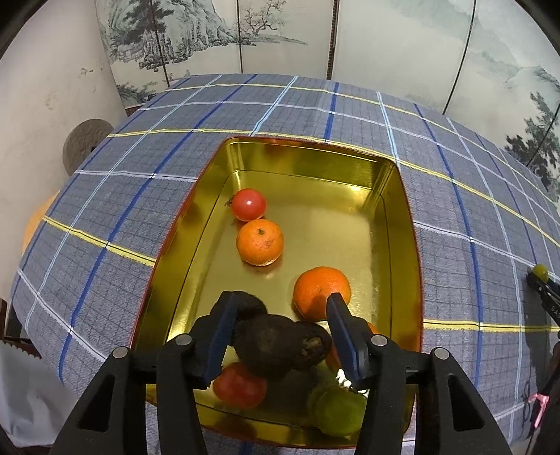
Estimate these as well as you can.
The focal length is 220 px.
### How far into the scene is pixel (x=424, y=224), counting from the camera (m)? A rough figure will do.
Pixel (x=424, y=224) sits about 0.21 metres away.

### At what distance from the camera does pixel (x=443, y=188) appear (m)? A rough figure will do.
About 0.25 metres from the camera.

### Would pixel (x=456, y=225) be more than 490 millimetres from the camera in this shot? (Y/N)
N

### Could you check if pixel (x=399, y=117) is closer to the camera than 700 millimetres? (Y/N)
Y

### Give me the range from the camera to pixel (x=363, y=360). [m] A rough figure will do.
0.07 metres from the camera.

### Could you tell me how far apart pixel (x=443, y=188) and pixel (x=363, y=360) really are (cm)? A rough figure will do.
Just about 29 centimetres.

